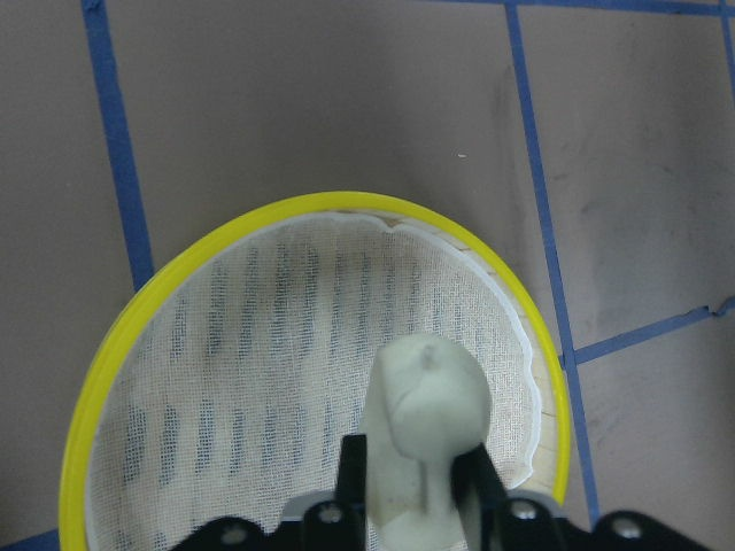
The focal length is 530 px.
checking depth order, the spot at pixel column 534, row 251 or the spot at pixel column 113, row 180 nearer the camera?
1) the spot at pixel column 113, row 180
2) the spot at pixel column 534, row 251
1)

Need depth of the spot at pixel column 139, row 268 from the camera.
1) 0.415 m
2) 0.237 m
2)

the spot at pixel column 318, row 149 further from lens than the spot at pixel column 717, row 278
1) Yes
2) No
2)

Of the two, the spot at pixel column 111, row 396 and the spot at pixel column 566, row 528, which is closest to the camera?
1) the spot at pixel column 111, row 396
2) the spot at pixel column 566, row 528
2)

